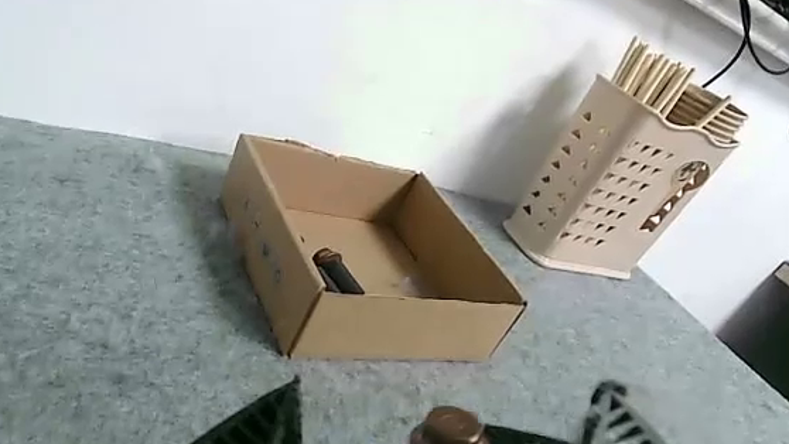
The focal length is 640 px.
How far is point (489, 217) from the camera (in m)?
0.615
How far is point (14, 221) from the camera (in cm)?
33.3
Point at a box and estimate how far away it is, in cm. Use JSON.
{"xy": [316, 300], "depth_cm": 31.6}
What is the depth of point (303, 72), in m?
0.473
